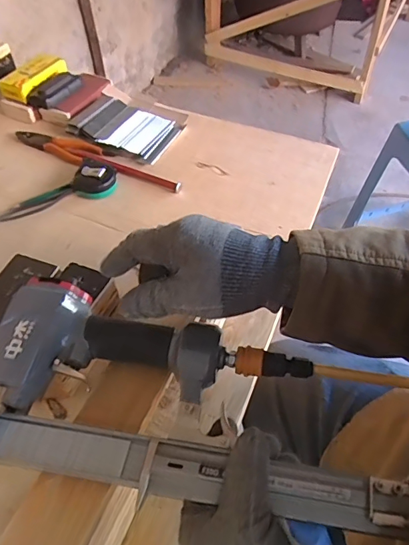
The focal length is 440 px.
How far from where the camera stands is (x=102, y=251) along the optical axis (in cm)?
67.9

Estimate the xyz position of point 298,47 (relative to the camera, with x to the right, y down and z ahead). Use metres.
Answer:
(0.441, -1.051, 2.008)

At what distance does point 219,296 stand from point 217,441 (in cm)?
11.5

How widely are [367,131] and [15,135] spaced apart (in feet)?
4.771

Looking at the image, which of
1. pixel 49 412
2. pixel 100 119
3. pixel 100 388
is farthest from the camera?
pixel 100 119

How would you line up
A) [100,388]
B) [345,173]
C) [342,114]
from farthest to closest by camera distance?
[342,114]
[345,173]
[100,388]

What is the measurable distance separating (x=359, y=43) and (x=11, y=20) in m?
1.607

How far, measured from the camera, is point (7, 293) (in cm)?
51.3

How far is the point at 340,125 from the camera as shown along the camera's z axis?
1.818 meters

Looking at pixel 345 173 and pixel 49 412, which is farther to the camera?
pixel 345 173

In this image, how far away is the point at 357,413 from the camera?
545mm

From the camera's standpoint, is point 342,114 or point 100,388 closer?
point 100,388

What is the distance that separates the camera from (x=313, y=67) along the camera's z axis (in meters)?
1.914

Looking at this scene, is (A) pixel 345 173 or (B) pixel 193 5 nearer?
(A) pixel 345 173

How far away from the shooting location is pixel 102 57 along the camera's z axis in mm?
1600

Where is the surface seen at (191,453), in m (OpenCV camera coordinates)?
(-0.009, 0.137, 0.346)

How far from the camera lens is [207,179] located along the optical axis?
75.9 cm

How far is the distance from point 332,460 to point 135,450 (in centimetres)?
28.1

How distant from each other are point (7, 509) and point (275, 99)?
72.30 inches

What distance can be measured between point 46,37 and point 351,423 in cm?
139.0

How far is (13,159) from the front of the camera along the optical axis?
0.797 metres

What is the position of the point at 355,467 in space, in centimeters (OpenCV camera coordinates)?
(17.1, 21.8, 49.7)

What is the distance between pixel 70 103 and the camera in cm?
84.4
